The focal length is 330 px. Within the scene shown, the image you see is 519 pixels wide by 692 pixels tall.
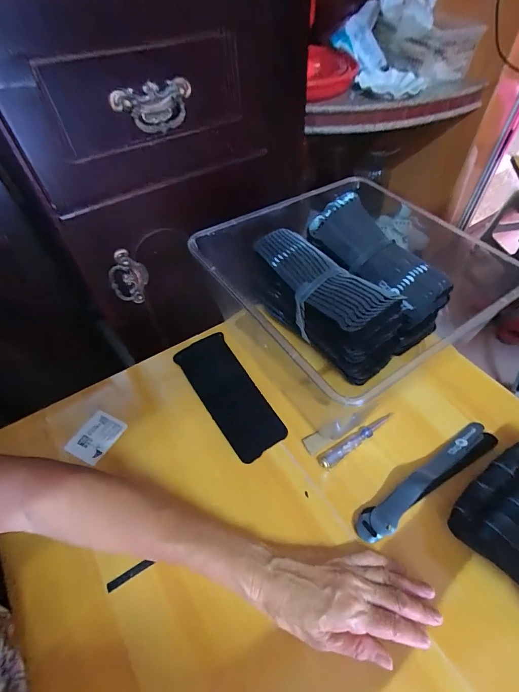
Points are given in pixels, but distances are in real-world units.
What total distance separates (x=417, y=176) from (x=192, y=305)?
1301mm

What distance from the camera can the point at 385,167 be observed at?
1389mm

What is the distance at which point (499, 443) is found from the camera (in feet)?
1.22

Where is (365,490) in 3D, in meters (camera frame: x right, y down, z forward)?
(0.122, 0.165, 0.355)

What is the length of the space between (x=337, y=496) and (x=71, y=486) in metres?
0.26

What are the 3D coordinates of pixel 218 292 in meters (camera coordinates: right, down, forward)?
(-0.063, -0.087, 0.574)

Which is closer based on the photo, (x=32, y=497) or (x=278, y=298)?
(x=32, y=497)

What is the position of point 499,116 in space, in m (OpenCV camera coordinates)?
(0.866, -0.812, 1.172)

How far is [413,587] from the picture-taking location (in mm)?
280

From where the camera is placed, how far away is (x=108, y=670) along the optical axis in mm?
284

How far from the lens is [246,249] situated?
47.1 cm

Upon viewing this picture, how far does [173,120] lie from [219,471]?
412 mm

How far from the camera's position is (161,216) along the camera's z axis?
1.593ft

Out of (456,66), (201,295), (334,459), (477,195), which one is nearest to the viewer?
(334,459)

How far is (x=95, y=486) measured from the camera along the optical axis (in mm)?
296

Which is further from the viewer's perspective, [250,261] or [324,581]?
[250,261]

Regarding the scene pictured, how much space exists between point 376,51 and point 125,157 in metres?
1.09

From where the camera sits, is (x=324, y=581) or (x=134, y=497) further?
(x=134, y=497)

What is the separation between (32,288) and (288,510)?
46.5 cm

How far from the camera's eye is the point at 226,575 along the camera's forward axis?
275mm

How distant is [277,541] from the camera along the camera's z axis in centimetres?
32.8

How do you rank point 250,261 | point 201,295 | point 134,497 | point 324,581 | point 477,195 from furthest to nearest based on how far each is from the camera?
point 477,195
point 201,295
point 250,261
point 134,497
point 324,581

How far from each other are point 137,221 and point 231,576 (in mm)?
442
